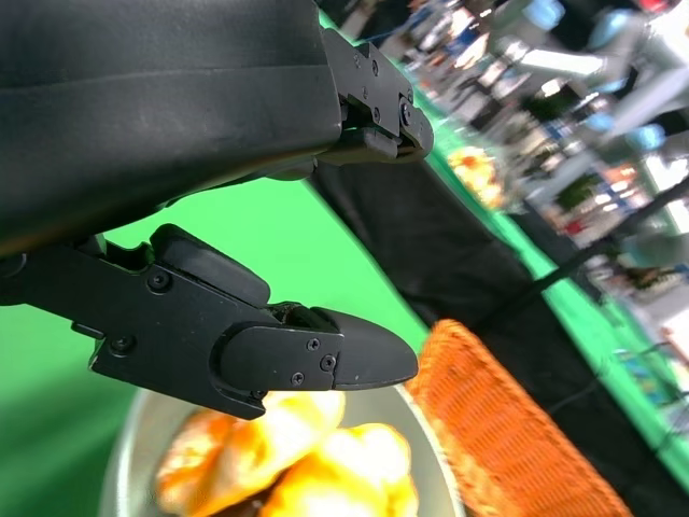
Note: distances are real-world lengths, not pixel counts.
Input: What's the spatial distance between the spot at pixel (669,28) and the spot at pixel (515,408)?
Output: Estimated: 144.3 cm.
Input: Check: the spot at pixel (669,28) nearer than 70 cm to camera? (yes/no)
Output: no
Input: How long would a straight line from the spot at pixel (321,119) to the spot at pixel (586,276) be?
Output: Just about 131.5 cm.
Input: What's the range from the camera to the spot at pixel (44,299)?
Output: It's roughly 6.2 cm from the lens.
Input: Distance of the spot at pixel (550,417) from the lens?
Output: I'd say 88.4 cm.
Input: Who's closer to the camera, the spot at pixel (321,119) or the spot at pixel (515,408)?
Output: Pretty sure it's the spot at pixel (321,119).
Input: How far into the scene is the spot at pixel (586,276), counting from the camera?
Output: I'd estimate 119.8 cm.
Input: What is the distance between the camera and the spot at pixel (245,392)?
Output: Somewhere near 8.5 cm.
